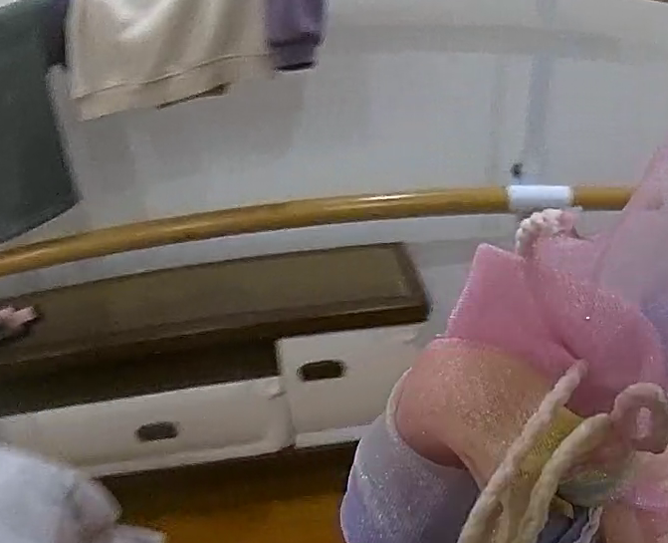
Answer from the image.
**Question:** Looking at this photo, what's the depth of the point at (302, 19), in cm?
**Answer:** ~112.6 centimetres.

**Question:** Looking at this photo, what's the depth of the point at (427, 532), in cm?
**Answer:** ~7.6 centimetres.

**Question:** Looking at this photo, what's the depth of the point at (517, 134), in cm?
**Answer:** ~147.4 centimetres.

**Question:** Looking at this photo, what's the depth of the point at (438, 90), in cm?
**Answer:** ~142.8 centimetres.

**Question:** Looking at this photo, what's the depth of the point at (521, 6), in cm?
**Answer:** ~134.5 centimetres.

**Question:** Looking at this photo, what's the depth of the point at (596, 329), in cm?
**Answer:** ~7.5 centimetres.

